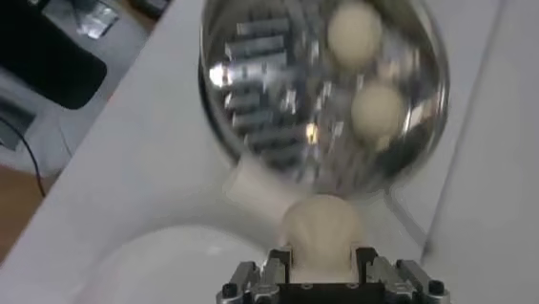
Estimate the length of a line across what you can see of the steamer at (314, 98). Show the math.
Physical span ≈ 29.5 cm
Edge pixels: (203, 98), (447, 98)
Span in the image = 447 - 203 = 244 px
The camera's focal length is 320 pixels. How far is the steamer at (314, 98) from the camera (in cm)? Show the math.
Depth = focal length * physical span / span in the image = 320 * 29.5 / 244 = 38.7 cm
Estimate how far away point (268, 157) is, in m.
0.377
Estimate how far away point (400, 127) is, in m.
0.407
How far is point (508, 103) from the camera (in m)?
0.669
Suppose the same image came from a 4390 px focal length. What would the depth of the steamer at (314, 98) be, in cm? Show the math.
Depth = focal length * physical span / span in the image = 4390 * 29.5 / 244 = 530.8 cm
